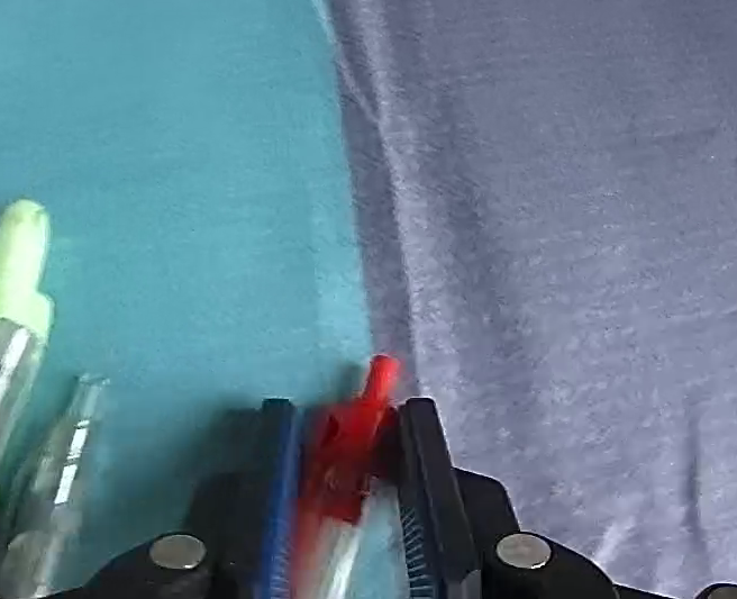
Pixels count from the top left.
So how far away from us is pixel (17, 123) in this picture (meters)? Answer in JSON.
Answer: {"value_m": 0.159}
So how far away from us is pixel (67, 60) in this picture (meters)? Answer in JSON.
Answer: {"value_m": 0.168}
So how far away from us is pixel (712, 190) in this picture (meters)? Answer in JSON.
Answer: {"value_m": 0.153}
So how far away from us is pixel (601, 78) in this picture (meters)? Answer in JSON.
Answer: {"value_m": 0.167}
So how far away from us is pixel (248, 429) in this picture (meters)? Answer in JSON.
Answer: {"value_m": 0.128}
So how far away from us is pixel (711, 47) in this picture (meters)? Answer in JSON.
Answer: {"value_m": 0.174}
